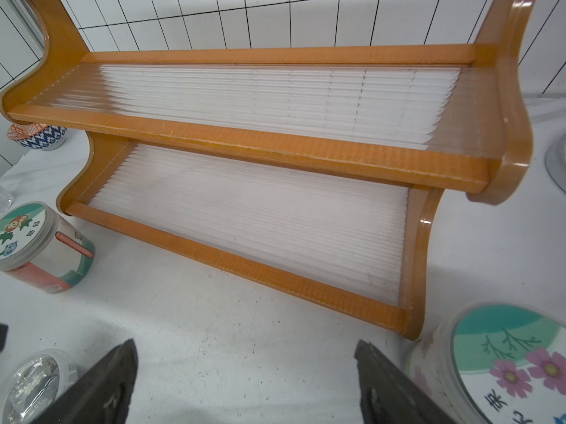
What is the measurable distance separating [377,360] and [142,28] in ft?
2.17

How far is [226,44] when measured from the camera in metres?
0.49

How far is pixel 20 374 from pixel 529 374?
380mm

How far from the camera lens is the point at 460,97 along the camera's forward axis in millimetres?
218

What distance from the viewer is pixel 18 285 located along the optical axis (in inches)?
11.84

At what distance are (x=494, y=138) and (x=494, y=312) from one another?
0.340ft

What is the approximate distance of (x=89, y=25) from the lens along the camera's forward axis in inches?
19.90

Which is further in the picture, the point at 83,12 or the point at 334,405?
the point at 83,12

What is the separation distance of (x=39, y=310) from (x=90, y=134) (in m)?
0.26

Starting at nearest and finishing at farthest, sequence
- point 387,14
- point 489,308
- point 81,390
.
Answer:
point 81,390
point 489,308
point 387,14

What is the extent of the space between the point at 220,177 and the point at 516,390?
358 mm

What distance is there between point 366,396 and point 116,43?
0.73 metres

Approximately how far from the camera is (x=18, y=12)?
487 mm

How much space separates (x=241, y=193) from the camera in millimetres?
372

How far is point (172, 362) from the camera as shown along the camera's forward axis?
0.24 meters

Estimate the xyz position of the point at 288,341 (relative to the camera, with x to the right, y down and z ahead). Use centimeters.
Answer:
(0.4, 12.2, 25.6)

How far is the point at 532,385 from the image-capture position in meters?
0.16

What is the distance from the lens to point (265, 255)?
12.25 inches

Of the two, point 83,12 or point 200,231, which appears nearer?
point 200,231

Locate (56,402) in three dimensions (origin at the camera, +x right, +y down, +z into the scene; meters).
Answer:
(-0.061, 0.048, 0.058)

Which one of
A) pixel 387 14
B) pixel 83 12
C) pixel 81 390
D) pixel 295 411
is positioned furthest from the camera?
pixel 83 12

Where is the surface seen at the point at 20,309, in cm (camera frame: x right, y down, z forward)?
(-35.1, 12.2, 28.1)

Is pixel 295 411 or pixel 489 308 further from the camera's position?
pixel 295 411
